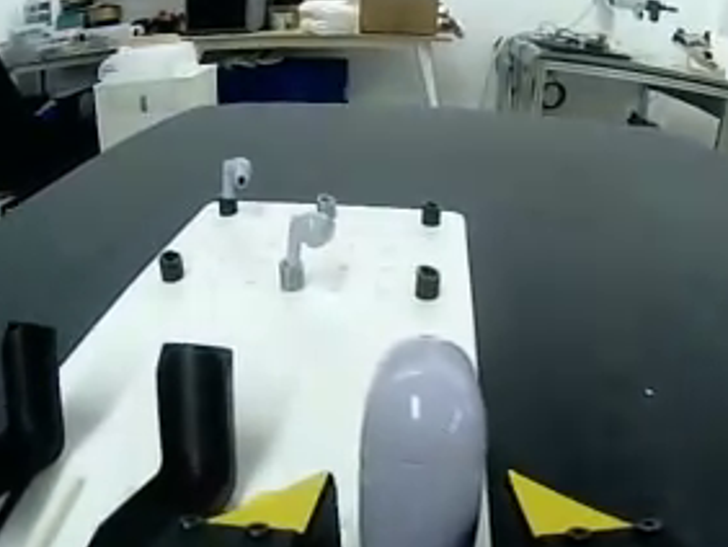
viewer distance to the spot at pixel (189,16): 95.3 inches
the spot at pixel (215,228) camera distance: 12.0 inches
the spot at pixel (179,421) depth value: 5.2 inches
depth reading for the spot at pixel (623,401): 7.3 inches
